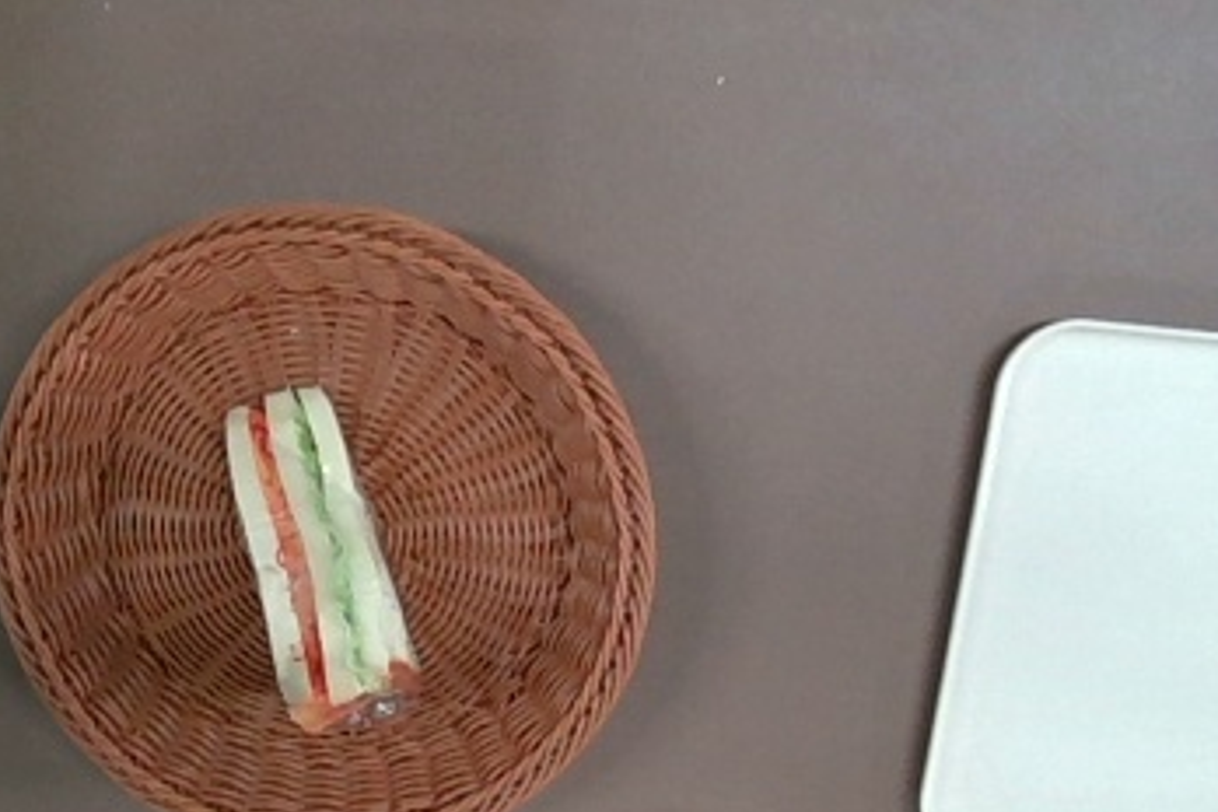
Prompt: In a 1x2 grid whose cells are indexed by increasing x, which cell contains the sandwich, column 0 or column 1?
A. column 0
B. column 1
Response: A.

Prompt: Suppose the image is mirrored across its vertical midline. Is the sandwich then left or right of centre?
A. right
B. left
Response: A.

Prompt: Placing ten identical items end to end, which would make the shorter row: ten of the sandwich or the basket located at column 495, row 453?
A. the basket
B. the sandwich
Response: B.

